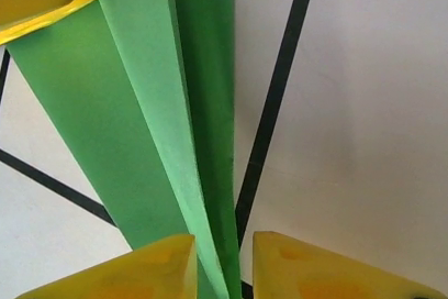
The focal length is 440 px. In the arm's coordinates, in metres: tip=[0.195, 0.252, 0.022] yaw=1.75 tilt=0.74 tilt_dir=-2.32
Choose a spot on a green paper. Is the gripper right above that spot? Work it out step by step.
Green paper: pixel (74, 66)
Spot straight below the gripper: (246, 244)
Gap right in the image ≈ -0.055 m
Gap up in the image ≈ 0.049 m
Image right, in the arm's axes = (cos(yaw), sin(yaw)) = (cos(1.75), sin(1.75)) = (-0.178, 0.984)
Image up, in the arm's axes = (-sin(yaw), cos(yaw)) = (-0.984, -0.178)
Move = gap right × image right + gap up × image up = -0.055 × (-0.178, 0.984) + 0.049 × (-0.984, -0.178) = (-0.038, -0.063) m
New position = tip + move = (0.195, 0.252) + (-0.038, -0.063) = (0.157, 0.189) m
Length of the move = √((-0.038)² + (-0.063)²) = 0.074 m
Lined up (within 0.02 m)? 0.074 ≥ 0.02, so no
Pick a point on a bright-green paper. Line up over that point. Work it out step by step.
Bright-green paper: pixel (105, 77)
Spot straight below the gripper: (246, 244)
Gap right in the image ≈ -0.043 m
Gap up in the image ≈ 0.044 m
Image right, in the arm's axes = (cos(yaw), sin(yaw)) = (cos(1.75), sin(1.75)) = (-0.178, 0.984)
Image up, in the arm's axes = (-sin(yaw), cos(yaw)) = (-0.984, -0.178)
Move = gap right × image right + gap up × image up = -0.043 × (-0.178, 0.984) + 0.044 × (-0.984, -0.178) = (-0.036, -0.050) m
New position = tip + move = (0.195, 0.252) + (-0.036, -0.050) = (0.159, 0.202) m
Length of the move = √((-0.036)² + (-0.050)²) = 0.062 m
Lined up before the move (within 0.02 m)? 0.062 ≥ 0.02, so no
